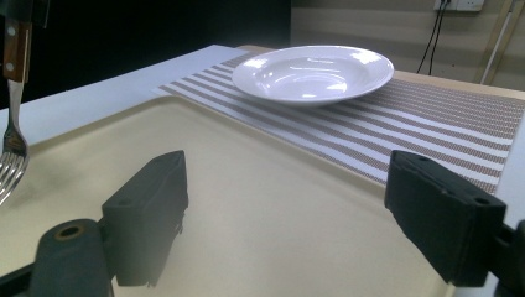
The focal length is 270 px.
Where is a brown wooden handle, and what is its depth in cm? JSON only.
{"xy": [16, 41], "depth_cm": 19.7}
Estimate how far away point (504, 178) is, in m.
0.212
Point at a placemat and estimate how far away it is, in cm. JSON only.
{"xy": [455, 126], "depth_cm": 27.7}
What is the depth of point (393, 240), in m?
0.173
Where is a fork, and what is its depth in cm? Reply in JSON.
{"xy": [15, 154], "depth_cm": 23.2}
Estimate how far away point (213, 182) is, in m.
0.236
